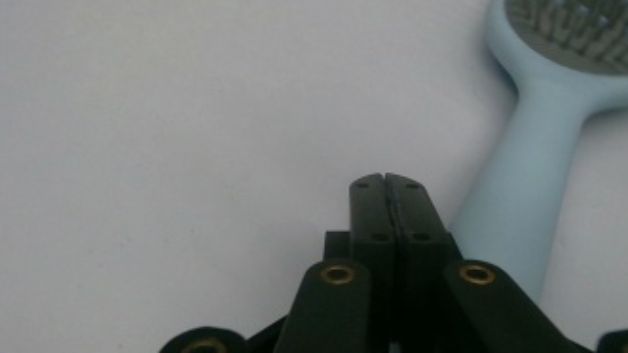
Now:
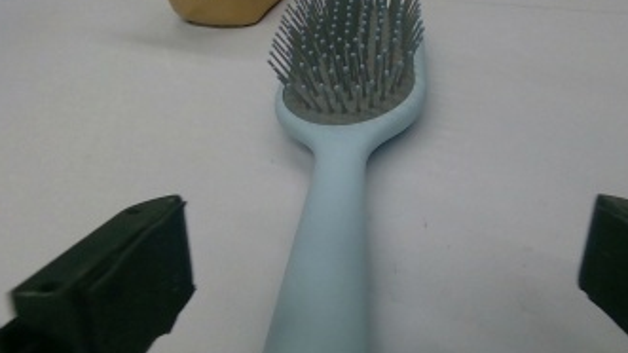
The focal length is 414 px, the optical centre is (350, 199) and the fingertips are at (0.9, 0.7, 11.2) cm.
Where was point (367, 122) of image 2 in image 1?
[604, 77]
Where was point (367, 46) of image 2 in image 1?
out of view
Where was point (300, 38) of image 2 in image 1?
out of view
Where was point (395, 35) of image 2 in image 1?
out of view
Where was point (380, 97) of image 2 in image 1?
out of view
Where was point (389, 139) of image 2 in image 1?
[617, 109]
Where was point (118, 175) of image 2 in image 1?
[278, 55]
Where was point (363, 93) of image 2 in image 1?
[613, 37]
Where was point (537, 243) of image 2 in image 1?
out of view
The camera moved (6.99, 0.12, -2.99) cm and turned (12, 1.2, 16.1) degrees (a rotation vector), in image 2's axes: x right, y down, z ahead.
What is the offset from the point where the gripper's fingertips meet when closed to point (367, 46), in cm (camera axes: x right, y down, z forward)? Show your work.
Same point in image 1: out of view, so can't triangulate
Estimated depth ≈ 17.7 cm
Right of the camera = (x − centre x) × depth / focal length = (367 − 350) × 17.7 / 414 = 0.7 cm
Down from the camera = (y − centre y) × depth / focal length = (46 − 199) × 17.7 / 414 = -6.5 cm
From the fingertips = (right, down, depth) − fingertips = (0.7, -6.5, 17.7) − (0.9, 0.7, 11.2) = (-0.2, -7.2, 6.5) cm
Would closing now pinch that exact spot? no
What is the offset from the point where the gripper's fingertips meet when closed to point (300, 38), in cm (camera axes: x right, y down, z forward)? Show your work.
Same point in image 1: out of view, so can't triangulate
Estimated depth ≈ 18.8 cm
Right of the camera = (x − centre x) × depth / focal length = (300 − 350) × 18.8 / 414 = -2.3 cm
Down from the camera = (y − centre y) × depth / focal length = (38 − 199) × 18.8 / 414 = -7.3 cm
From the fingertips = (right, down, depth) − fingertips = (-2.3, -7.3, 18.8) − (0.9, 0.7, 11.2) = (-3.2, -8.0, 7.6) cm
Would closing now pinch that exact spot? no
